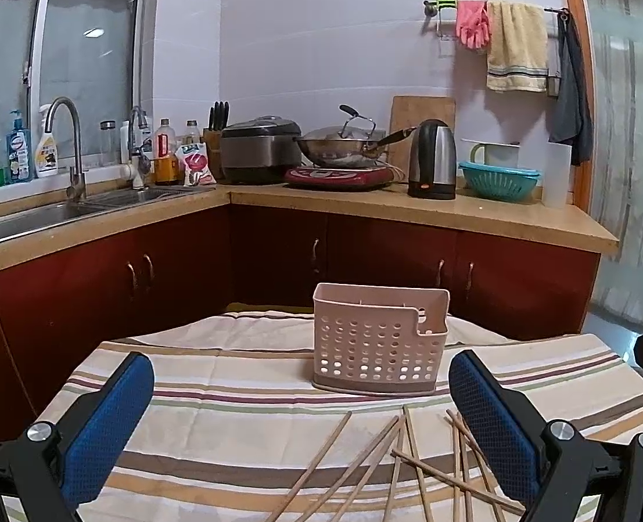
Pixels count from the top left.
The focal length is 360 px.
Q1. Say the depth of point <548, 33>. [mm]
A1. around 937 mm

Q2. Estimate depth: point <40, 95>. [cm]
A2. around 102.3 cm

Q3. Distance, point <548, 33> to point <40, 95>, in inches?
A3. around 79.8 in

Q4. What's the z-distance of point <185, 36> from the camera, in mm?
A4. around 1436 mm

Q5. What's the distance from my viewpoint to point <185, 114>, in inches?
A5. around 61.7 in

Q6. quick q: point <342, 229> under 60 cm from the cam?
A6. no

